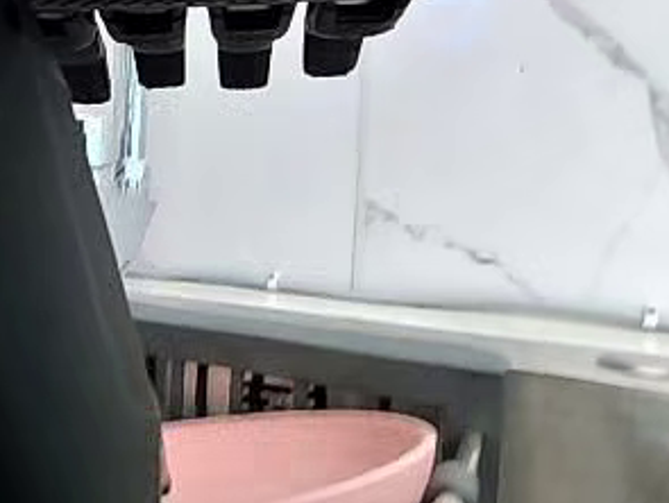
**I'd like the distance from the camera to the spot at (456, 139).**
42.8 centimeters

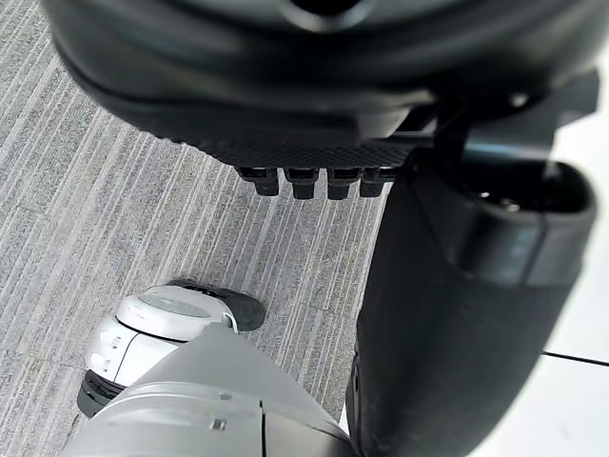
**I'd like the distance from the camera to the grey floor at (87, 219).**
51.3 centimeters

